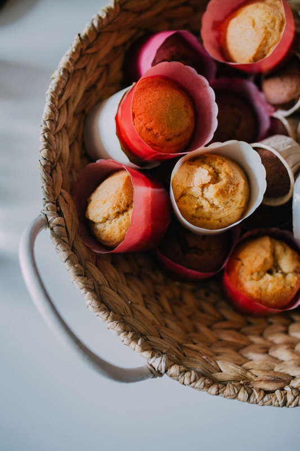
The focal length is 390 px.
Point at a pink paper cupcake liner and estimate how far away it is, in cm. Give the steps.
Position in the image: (142, 212)
Endpoints: (76, 180), (164, 231)
Apparent size = √((164 − 76)² + (231 − 180)²) = 102 px
Real size ≈ 7.2 cm
Depth = focal length × real size ÷ apparent size = 390 × 7.2 ÷ 102 = 27.5 cm
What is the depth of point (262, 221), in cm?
31.9
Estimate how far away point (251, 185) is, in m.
0.282
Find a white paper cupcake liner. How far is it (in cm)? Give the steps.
Position in the image: (247, 166)
Endpoints: (181, 223), (256, 152)
Apparent size = √((256 − 181)² + (223 − 152)²) = 103 px
Real size ≈ 7.4 cm
Depth = focal length × real size ÷ apparent size = 390 × 7.4 ÷ 103 = 28.0 cm
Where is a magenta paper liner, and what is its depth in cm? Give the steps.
Position in the image: (200, 106)
Endpoints: (121, 142), (209, 86)
Apparent size = √((209 − 121)² + (142 − 86)²) = 104 px
Real size ≈ 7.5 cm
Depth = focal length × real size ÷ apparent size = 390 × 7.5 ÷ 104 = 28.1 cm
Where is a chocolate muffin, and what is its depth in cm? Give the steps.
Position in the image: (195, 248)
Endpoints: (160, 242), (227, 255)
Apparent size = √((227 − 160)² + (255 − 242)²) = 68 px
Real size ≈ 5.3 cm
Depth = focal length × real size ÷ apparent size = 390 × 5.3 ÷ 68 = 30.4 cm
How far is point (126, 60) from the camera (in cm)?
32.4
